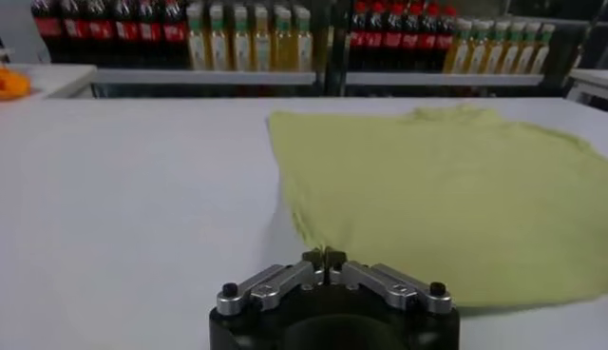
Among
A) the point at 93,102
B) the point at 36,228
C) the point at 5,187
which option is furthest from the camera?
the point at 93,102

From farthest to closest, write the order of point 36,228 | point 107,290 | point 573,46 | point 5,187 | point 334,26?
point 573,46 > point 334,26 > point 5,187 > point 36,228 > point 107,290

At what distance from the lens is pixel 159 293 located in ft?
0.786

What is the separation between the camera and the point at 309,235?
0.959ft

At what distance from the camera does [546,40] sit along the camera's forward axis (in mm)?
1242

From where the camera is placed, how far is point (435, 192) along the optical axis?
1.221 feet

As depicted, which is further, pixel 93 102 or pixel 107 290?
pixel 93 102

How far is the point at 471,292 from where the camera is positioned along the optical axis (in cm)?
25.1

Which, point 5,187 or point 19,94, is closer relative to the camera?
point 5,187

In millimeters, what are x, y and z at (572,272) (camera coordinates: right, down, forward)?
(241, 83, 279)

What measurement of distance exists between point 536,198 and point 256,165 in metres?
0.350

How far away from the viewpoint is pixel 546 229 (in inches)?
12.94

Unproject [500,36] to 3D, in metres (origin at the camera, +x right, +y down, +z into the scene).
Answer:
(0.760, -0.554, 1.203)

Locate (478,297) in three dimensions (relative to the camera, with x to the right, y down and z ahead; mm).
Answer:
(139, 93, 248)

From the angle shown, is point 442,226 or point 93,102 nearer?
point 442,226

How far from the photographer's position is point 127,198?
33.6 cm

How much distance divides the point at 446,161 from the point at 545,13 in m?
1.371

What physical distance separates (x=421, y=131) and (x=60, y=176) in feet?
1.692

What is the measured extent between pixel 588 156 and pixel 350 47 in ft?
2.686

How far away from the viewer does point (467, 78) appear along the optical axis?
123.1 centimetres

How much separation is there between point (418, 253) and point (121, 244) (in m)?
0.268

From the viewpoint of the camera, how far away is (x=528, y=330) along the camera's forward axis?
232 millimetres

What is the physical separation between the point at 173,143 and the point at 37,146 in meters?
0.173
